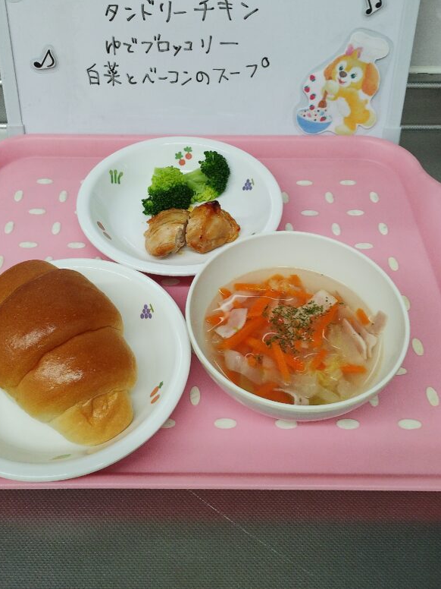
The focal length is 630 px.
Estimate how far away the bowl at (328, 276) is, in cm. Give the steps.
Edge pixels: (185, 323), (409, 323)
Physical size ≈ 15.7 cm
Size in pixels = 409 − 185 = 224 px
Distance from the camera = focal length × physical size ÷ size in pixels = 630 × 15.7 ÷ 224 = 44.2 cm
